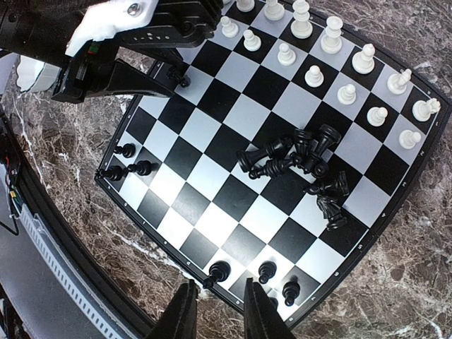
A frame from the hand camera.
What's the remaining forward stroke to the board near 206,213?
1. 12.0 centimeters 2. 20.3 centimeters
1
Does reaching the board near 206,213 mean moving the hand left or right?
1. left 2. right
1
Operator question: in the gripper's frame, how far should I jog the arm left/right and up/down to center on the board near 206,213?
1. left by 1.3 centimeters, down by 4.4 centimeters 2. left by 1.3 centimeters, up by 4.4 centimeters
1
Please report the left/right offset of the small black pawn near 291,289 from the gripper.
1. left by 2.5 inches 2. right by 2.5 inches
2
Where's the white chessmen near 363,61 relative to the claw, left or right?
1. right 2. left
1
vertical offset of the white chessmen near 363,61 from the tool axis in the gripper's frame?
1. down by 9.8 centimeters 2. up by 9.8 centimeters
2
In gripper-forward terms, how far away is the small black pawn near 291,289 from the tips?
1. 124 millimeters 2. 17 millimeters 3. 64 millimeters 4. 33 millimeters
3
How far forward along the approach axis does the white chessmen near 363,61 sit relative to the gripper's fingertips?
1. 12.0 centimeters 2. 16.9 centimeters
1
